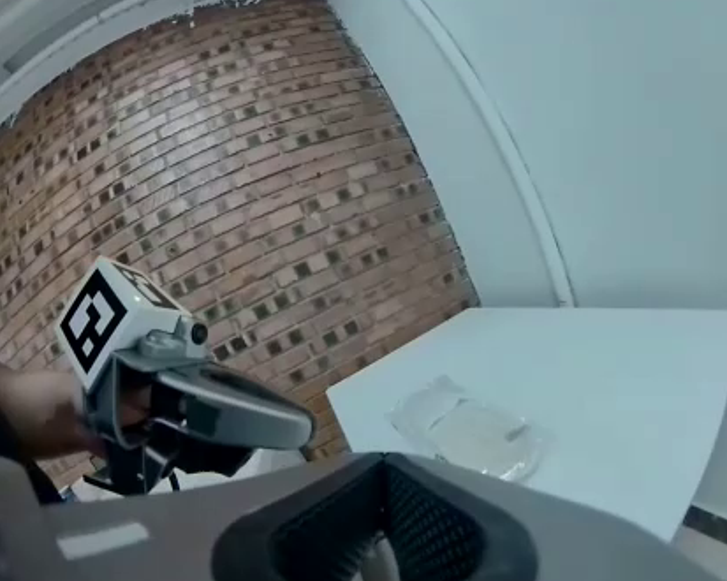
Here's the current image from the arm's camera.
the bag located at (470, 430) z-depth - 0.307 metres.
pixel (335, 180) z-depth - 0.922 metres.
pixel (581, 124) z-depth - 0.420 metres.
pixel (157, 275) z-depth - 0.767 metres.
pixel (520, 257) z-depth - 0.741 metres.
